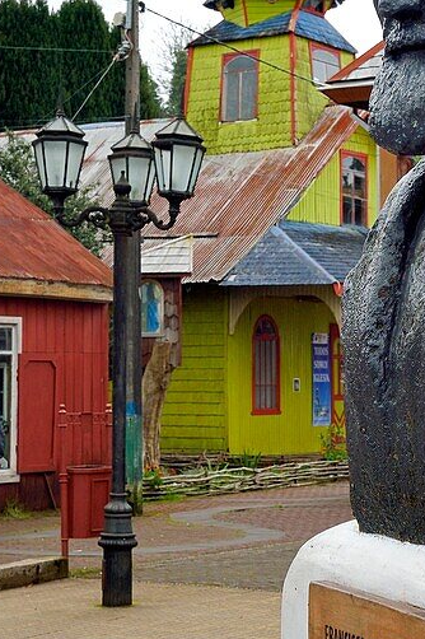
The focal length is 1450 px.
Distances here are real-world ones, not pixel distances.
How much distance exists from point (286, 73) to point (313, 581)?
26.1m

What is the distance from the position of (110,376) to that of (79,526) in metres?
12.0

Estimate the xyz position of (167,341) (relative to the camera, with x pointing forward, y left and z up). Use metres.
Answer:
(25.28, 0.78, -0.39)

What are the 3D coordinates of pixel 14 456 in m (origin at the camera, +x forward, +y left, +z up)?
(20.02, 2.72, -1.88)

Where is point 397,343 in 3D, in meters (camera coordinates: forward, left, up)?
(3.15, -0.40, -0.05)

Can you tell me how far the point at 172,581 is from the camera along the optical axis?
13.8 meters

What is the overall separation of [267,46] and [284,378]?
262 inches

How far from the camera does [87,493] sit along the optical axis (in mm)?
13952

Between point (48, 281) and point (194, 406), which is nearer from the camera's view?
point (48, 281)

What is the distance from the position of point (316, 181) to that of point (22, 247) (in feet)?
27.9

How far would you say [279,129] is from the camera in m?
29.2

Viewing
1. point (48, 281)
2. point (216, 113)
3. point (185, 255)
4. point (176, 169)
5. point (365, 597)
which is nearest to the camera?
point (365, 597)

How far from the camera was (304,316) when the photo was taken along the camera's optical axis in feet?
92.4

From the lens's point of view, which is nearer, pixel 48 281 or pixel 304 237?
pixel 48 281

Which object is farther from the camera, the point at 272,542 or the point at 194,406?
the point at 194,406

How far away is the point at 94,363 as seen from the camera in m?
21.8

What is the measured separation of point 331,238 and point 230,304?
2.39 meters

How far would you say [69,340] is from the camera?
21304mm

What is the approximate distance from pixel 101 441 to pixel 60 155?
9850mm

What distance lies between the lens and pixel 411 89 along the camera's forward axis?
3043 millimetres

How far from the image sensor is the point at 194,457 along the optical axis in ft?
86.9

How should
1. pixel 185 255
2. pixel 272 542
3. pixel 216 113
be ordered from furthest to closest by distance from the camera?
1. pixel 216 113
2. pixel 185 255
3. pixel 272 542

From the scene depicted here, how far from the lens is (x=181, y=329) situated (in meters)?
26.7
